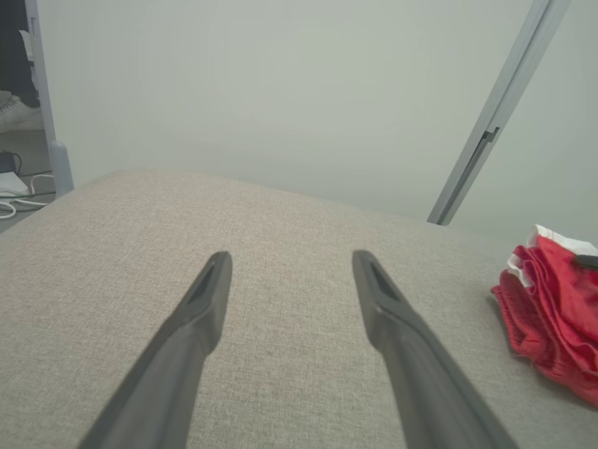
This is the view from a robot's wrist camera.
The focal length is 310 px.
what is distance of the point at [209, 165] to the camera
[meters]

0.752

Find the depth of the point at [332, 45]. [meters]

0.617

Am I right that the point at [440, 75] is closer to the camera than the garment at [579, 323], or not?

No.

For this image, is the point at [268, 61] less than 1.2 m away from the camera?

Yes.

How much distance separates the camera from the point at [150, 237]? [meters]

0.299

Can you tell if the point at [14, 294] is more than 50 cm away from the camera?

No.

